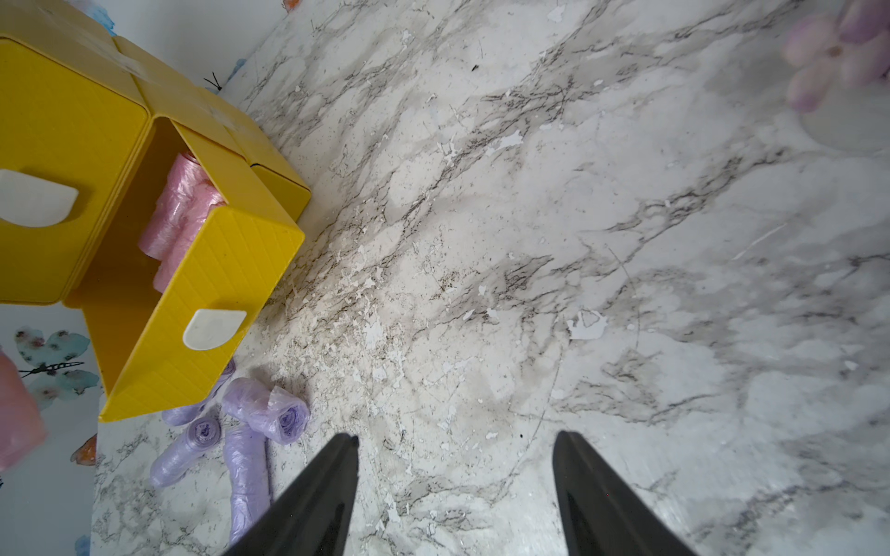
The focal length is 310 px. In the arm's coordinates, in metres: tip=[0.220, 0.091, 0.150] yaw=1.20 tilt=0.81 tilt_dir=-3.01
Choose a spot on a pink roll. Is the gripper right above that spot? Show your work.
Pink roll: at (187, 174)
Going straight down, the gripper lands at: (541, 397)
Offset right in the picture: about -0.280 m
Offset up in the picture: about 0.172 m
Picture right, in the arm's axes = (cos(yaw), sin(yaw)) = (cos(1.20), sin(1.20)) = (0.362, 0.932)
Picture up, in the arm's axes = (-sin(yaw), cos(yaw)) = (-0.932, 0.362)
Move = offset right * picture right + offset up * picture up = -0.280 * (0.362, 0.932) + 0.172 * (-0.932, 0.362) = (-0.262, -0.199) m
Target = tip + move = (0.220, 0.091) + (-0.262, -0.199) = (-0.042, -0.108) m
Length of the move = sqrt((-0.262)^2 + (-0.199)^2) = 0.329 m
Lined up (within 0.02 m)? 0.329 >= 0.02, so no
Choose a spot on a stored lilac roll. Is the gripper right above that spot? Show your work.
Stored lilac roll: at (202, 435)
Going straight down, the gripper lands at: (541, 397)
Offset right in the picture: about -0.388 m
Offset up in the picture: about -0.063 m
Picture right, in the arm's axes = (cos(yaw), sin(yaw)) = (cos(1.20), sin(1.20)) = (0.362, 0.932)
Picture up, in the arm's axes = (-sin(yaw), cos(yaw)) = (-0.932, 0.362)
Move = offset right * picture right + offset up * picture up = -0.388 * (0.362, 0.932) + (-0.063) * (-0.932, 0.362) = (-0.082, -0.384) m
Target = tip + move = (0.220, 0.091) + (-0.082, -0.384) = (0.138, -0.293) m
Length of the move = sqrt((-0.082)^2 + (-0.384)^2) = 0.393 m
Lined up (within 0.02 m)? 0.393 >= 0.02, so no
